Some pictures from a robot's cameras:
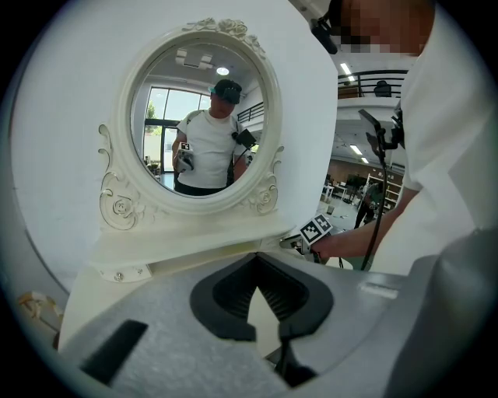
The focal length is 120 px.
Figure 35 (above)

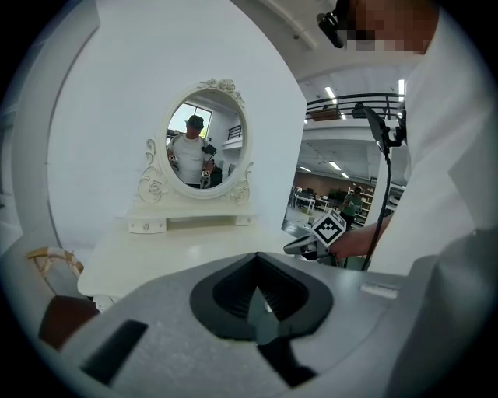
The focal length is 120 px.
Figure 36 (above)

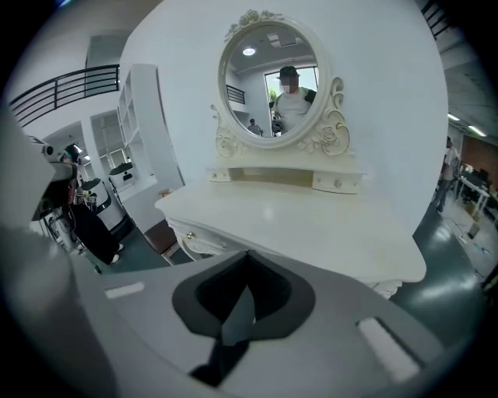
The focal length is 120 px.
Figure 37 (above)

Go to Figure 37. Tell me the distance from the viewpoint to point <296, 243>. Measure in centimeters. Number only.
22.9
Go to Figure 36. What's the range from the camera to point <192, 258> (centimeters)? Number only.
37.7
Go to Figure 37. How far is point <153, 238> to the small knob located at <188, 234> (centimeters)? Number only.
67.6
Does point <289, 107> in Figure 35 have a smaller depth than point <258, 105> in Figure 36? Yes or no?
yes
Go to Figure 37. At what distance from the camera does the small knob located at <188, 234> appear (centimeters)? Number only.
43.2
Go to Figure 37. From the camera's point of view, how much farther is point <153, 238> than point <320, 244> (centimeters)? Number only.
55.9
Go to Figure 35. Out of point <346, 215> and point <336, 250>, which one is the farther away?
point <346, 215>
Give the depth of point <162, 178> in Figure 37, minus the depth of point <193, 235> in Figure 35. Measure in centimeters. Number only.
61.9
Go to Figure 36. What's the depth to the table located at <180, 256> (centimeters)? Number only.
36.8
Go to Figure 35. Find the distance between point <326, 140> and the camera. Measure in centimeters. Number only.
70.7
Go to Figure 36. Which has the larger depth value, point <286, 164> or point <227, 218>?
point <286, 164>
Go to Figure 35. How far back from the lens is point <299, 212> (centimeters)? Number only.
76.5
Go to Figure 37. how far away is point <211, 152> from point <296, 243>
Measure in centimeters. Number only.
73.3
